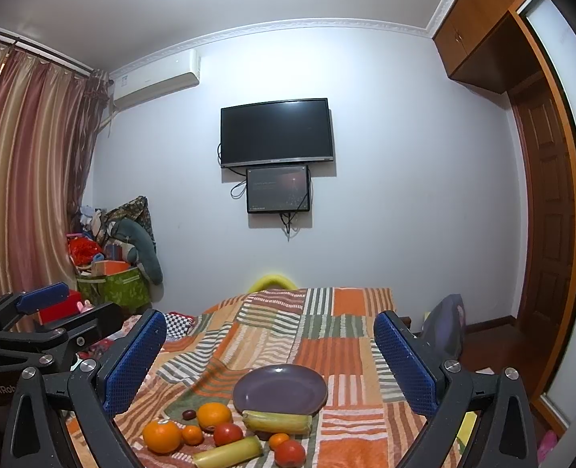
Prompt: Let me know the depth of the point at (409, 101). Use m. Answer in a sentence.
Response: Measured from the camera, the point at (409, 101) is 1.44m away.

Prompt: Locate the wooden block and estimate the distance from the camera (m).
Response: I'd need a view that shows the wooden block, and this one doesn't.

Prompt: Find the depth of the point at (342, 366). Use m. Answer in a sentence.
Response: The camera is separated from the point at (342, 366) by 0.52m.

Prompt: Locate the purple plate and estimate the distance from the camera (m).
Response: (280, 390), 0.45m

